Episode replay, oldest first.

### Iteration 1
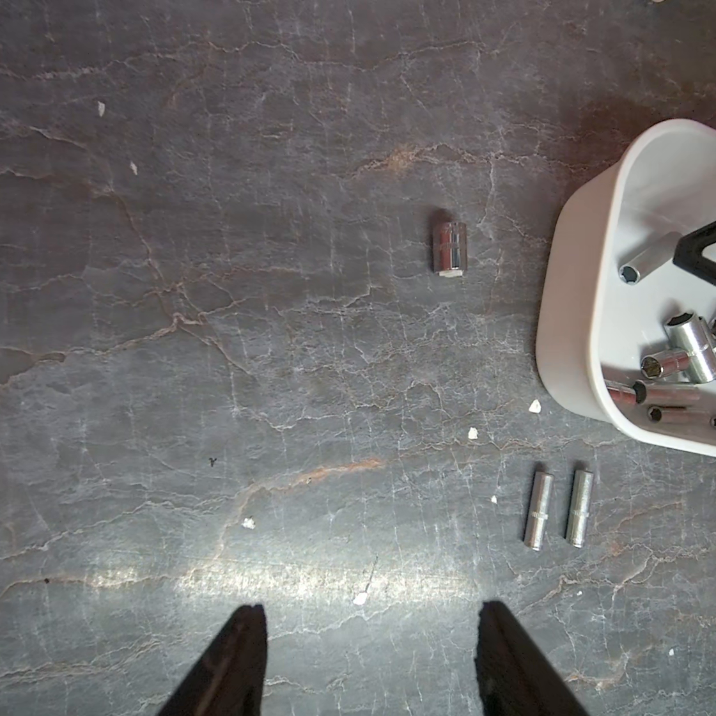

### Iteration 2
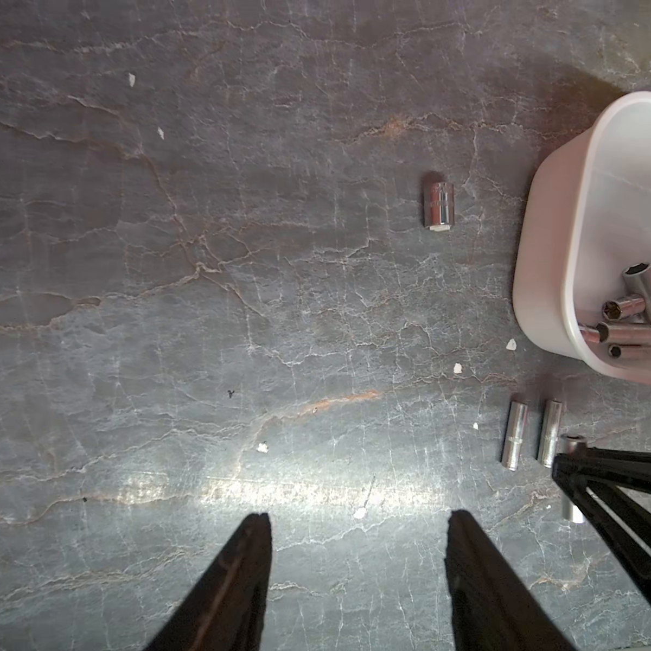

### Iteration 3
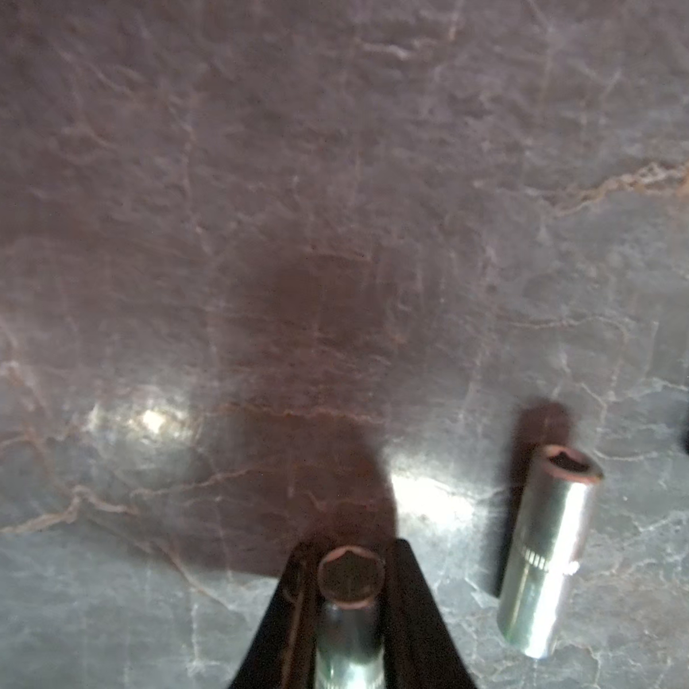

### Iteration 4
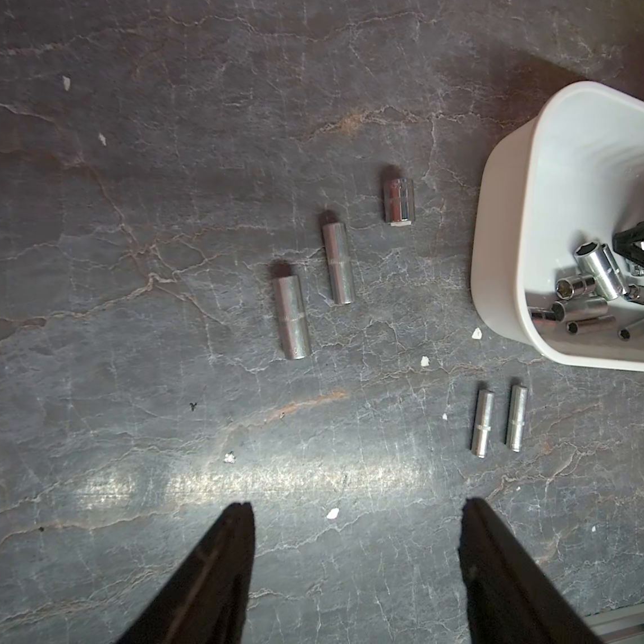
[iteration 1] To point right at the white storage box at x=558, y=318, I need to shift 11 cm right and 0 cm up.
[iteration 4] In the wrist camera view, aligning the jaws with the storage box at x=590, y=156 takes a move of 19 cm right and 5 cm up.
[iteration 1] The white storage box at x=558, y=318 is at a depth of 25 cm.
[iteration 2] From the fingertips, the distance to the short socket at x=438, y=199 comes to 20 cm.
